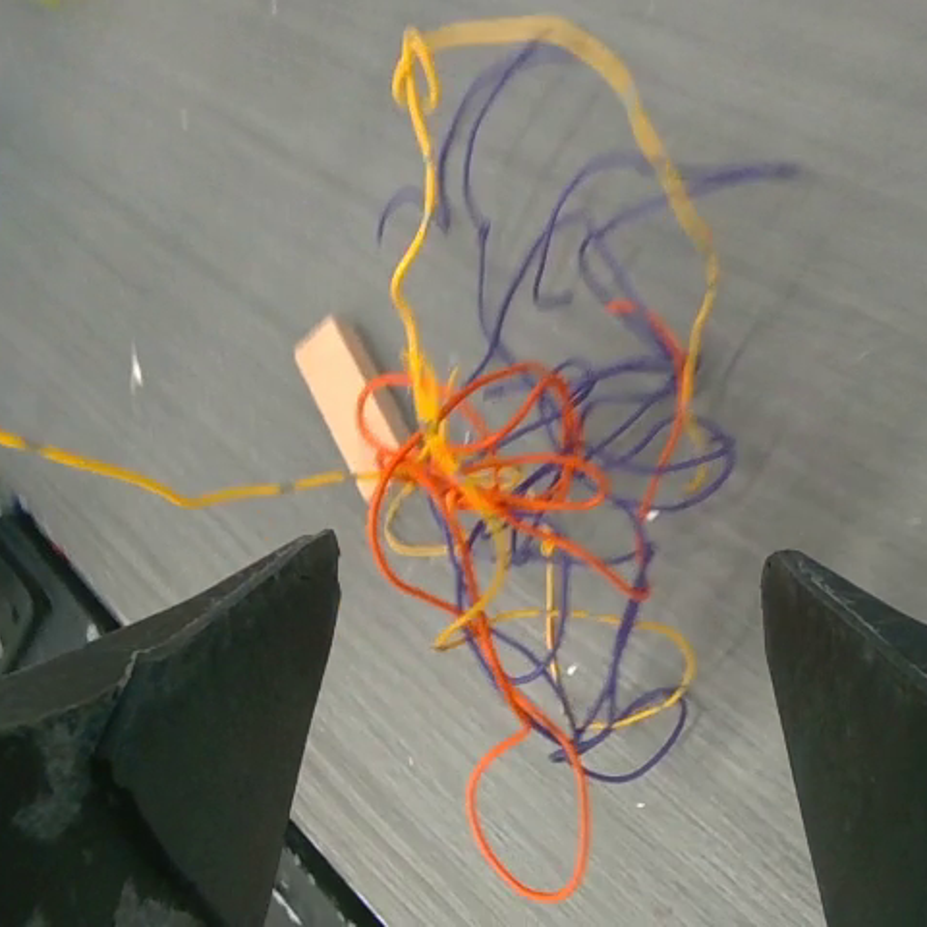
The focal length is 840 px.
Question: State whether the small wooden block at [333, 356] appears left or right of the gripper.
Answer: left

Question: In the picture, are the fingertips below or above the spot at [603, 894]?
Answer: above

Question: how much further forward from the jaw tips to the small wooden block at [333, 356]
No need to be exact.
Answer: 16 cm

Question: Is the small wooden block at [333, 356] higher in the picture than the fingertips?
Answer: yes

